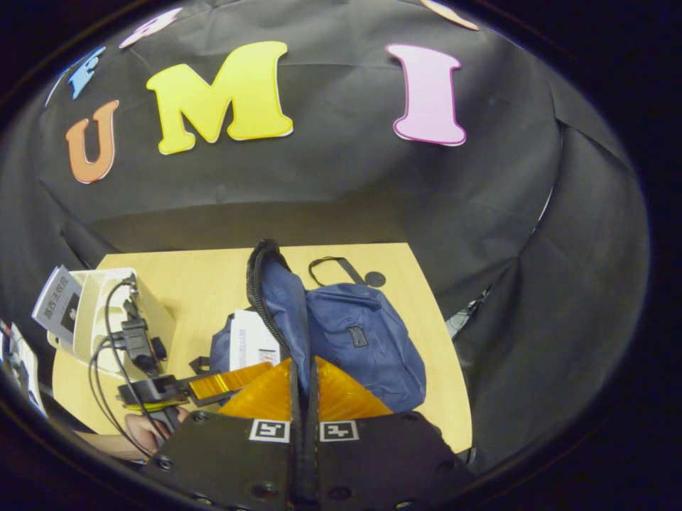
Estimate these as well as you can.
Comparing how far point (x=184, y=297) and point (x=118, y=306) are from the camera, the farther is point (x=184, y=297).
The distance between the lens and point (x=182, y=227) is 23.3 inches.
The z-distance from the camera to point (x=260, y=431) is 2.1 inches.
Measured point to point, point (x=294, y=250) and point (x=185, y=188) are 15.1 inches apart.
The z-distance from the camera to point (x=190, y=305) is 19.9 inches.
The estimated depth of point (x=294, y=250) from the camera is 27.5 inches.
In this image, the depth of point (x=185, y=188) is roughly 20.1 inches.
